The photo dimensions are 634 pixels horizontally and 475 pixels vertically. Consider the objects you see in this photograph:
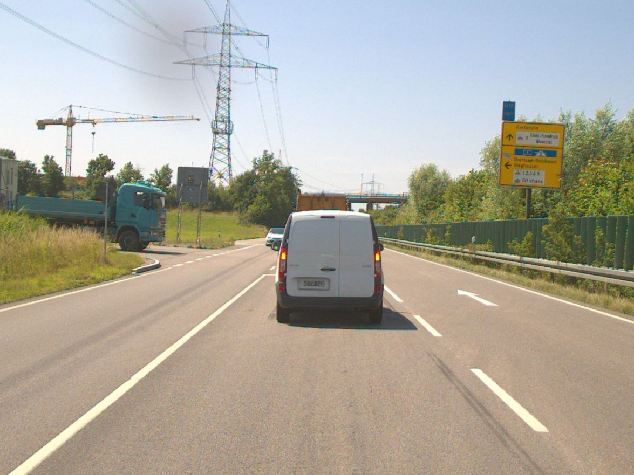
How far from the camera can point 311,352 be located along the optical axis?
10730mm

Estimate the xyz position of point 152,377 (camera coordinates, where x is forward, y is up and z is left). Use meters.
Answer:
(8.80, -1.34, 1.65)

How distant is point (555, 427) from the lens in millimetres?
6861

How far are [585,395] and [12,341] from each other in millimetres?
7405

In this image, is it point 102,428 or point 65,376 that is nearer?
point 102,428

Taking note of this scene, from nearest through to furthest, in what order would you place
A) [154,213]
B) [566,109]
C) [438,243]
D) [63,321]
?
[63,321] → [566,109] → [154,213] → [438,243]

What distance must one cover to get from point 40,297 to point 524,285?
43.9 ft

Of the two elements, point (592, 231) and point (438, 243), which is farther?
point (438, 243)

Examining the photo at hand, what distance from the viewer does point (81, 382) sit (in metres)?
8.58

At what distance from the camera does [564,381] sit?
29.4 ft

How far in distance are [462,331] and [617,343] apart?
7.45 ft

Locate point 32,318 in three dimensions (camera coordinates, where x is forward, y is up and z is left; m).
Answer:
(14.58, -1.28, 4.72)

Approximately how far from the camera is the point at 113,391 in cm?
812

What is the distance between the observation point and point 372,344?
11620mm

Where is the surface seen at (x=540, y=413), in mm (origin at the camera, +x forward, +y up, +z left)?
(7385, -1425, -1901)

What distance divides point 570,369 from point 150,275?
1962 cm

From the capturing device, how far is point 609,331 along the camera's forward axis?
13.6m

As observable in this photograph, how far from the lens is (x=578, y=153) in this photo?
36442mm

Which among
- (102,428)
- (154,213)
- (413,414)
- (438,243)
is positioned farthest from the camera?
(438,243)

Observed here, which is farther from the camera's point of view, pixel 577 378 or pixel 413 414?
pixel 577 378

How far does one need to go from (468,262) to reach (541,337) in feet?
83.8

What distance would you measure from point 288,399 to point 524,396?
218cm

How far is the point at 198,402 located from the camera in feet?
25.3
